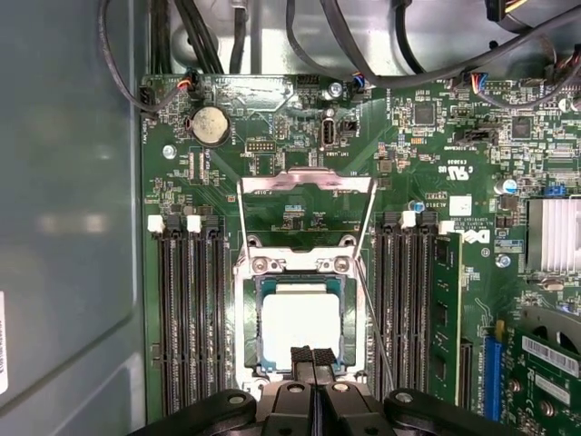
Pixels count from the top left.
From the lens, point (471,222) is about 21.1 cm away.
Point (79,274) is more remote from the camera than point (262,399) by 3.7 cm.
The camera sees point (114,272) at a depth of 17.7 cm.
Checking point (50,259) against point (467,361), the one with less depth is point (50,259).
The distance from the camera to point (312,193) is 20.7 cm.
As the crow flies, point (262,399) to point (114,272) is 10.8 cm.
